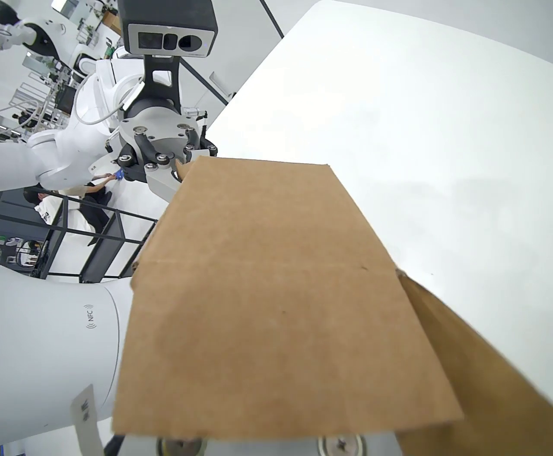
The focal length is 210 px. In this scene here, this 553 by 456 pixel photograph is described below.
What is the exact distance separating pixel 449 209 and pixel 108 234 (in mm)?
1832

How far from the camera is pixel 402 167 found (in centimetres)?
33.9

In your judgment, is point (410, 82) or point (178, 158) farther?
point (410, 82)

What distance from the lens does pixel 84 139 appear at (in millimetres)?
334

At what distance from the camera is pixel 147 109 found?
8.09 inches

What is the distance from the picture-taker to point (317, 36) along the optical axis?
53.2cm

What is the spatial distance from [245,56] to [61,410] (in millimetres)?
1162

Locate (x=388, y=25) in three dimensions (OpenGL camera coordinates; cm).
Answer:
(26.0, 42.2, -41.0)

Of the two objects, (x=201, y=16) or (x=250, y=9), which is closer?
(x=201, y=16)

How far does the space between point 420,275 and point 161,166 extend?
352mm

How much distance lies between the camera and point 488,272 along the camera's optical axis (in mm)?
246

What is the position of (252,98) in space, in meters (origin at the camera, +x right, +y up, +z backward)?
(-0.049, 0.368, -0.617)

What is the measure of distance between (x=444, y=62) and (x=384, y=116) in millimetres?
135

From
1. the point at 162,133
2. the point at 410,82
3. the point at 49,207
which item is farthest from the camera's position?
the point at 49,207

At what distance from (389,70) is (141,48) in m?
0.446

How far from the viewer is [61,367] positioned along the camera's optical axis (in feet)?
0.775

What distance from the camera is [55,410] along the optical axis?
0.225 metres

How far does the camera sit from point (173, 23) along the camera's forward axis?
137mm

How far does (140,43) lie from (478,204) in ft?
1.382

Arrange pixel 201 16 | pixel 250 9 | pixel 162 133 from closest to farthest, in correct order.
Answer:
1. pixel 201 16
2. pixel 162 133
3. pixel 250 9

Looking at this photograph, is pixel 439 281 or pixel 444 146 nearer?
pixel 439 281

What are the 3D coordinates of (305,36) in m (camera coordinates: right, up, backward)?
(0.105, 0.519, -0.558)

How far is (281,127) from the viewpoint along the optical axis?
52.1 cm
